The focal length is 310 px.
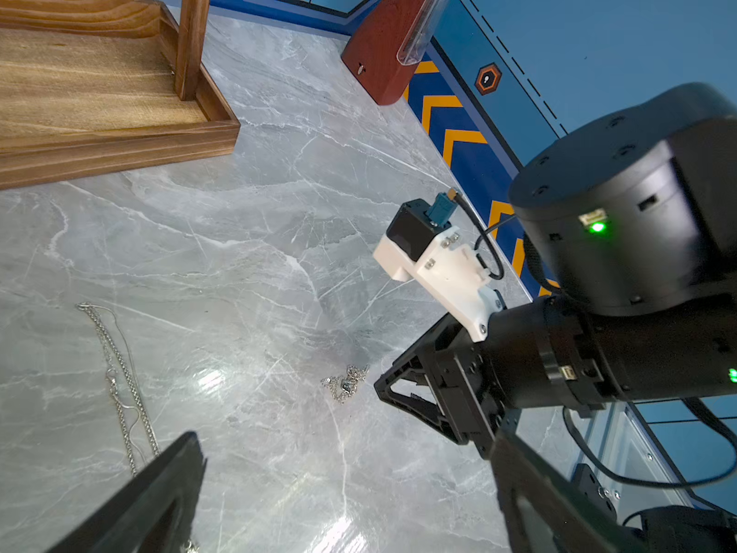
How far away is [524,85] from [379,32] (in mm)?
253

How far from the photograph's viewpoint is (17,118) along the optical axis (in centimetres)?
21.4

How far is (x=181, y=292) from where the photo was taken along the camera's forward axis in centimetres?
23.5

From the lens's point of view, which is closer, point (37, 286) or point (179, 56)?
point (37, 286)

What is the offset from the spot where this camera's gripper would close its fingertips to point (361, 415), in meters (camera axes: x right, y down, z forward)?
(-0.001, 0.068, 0.185)

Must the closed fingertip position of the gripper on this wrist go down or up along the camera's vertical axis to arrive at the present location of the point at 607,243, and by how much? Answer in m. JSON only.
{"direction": "up", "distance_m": 0.061}

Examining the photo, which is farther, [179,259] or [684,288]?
[179,259]

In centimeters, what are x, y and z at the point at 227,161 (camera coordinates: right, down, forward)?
(-14.5, -11.0, 30.7)

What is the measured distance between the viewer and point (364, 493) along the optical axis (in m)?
0.255

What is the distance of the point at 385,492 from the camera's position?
0.266 metres

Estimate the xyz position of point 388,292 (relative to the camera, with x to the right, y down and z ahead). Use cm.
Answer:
(2.1, 1.7, 36.1)

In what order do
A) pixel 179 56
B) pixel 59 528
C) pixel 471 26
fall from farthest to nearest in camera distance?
pixel 471 26
pixel 179 56
pixel 59 528

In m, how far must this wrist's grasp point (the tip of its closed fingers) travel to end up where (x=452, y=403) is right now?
0.122

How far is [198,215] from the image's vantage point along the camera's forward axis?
0.877ft

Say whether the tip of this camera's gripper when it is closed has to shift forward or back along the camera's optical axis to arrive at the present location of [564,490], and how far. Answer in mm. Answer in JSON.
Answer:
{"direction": "back", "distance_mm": 22}

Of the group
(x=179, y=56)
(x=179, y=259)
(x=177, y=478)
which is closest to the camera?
(x=177, y=478)

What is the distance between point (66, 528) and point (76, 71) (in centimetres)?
32.5

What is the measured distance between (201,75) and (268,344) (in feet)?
0.821

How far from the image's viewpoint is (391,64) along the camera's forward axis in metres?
0.481

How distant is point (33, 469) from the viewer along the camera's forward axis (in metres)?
0.158

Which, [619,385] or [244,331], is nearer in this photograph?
[619,385]

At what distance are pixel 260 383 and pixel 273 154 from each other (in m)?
0.236

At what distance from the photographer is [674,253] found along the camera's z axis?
4.82 inches

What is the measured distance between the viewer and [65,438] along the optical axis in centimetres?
16.9

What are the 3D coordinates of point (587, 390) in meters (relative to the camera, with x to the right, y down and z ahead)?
(0.113, 0.055, 0.169)

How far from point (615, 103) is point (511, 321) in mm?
457

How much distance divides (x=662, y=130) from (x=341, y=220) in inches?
11.12
